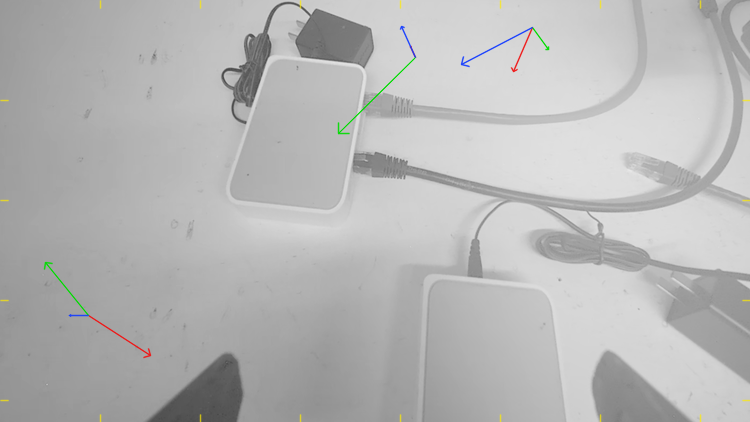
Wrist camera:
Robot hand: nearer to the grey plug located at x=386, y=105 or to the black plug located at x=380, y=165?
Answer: The black plug.
